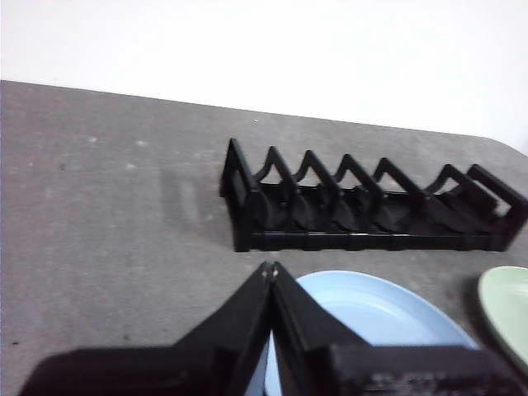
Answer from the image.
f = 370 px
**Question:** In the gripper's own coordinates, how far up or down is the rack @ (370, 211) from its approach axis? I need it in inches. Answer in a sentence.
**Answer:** The up/down move of the end effector in its own frame that lines it up with the rack @ (370, 211) is 3.8 inches down.

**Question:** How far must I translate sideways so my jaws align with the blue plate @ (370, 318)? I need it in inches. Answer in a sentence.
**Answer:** The sideways correction needed to align the end effector with the blue plate @ (370, 318) is 3.8 inches to the right.

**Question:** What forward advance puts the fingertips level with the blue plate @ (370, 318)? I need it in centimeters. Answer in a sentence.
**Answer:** Ignoring sideways offset, the blue plate @ (370, 318) is ahead of the fingertips along the gripper's pointing direction by 17.9 centimeters.

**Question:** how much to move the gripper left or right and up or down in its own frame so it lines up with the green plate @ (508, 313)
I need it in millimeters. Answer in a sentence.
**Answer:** Aligning the claw with the green plate @ (508, 313) in the gripper's own frame takes 262 millimeters to the right and 192 millimeters down.

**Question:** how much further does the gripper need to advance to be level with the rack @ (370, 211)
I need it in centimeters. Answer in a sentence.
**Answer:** Measured along the approach axis, the fingertips are short of the rack @ (370, 211) by 29.1 centimeters.

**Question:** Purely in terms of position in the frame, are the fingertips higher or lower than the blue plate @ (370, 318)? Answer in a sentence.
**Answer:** The fingertips are higher in the frame.

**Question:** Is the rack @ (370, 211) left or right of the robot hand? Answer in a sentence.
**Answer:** With the gripper as reference, the rack @ (370, 211) sits to the right.

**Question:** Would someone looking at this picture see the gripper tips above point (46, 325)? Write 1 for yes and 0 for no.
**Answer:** 1.

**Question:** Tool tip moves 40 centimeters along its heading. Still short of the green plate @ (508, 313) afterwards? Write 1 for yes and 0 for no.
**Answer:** 0

